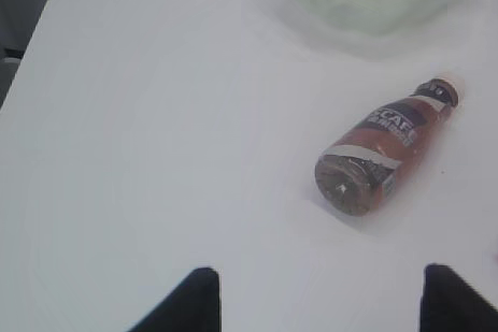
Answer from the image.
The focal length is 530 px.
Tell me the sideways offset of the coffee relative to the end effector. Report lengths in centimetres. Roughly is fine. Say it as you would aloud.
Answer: Five centimetres right
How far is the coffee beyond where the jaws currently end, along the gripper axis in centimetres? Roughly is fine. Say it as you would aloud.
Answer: Twenty-six centimetres
